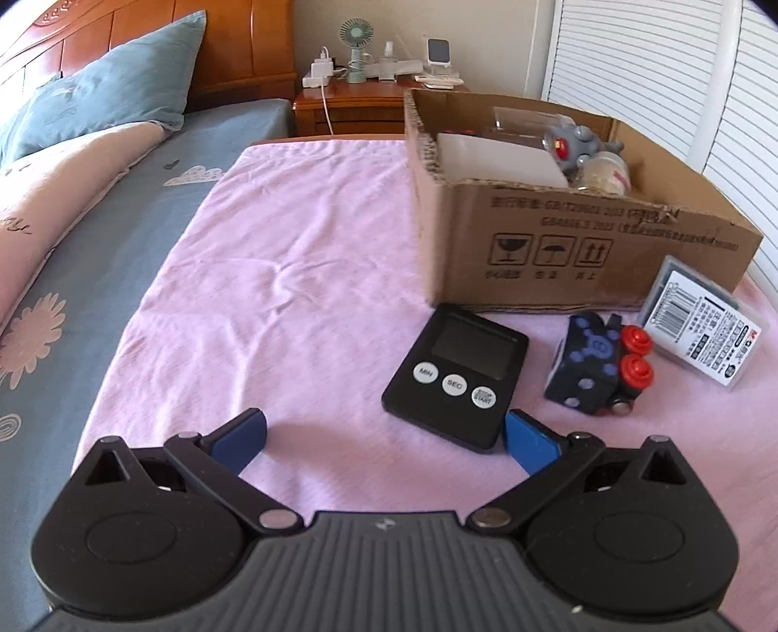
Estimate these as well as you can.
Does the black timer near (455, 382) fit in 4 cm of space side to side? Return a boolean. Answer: false
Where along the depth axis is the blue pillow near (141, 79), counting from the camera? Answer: 58.6 cm
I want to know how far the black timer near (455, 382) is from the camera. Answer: 15.7 cm
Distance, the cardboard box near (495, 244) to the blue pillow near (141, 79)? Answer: 96.7 cm
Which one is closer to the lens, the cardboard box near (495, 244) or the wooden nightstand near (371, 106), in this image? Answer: the cardboard box
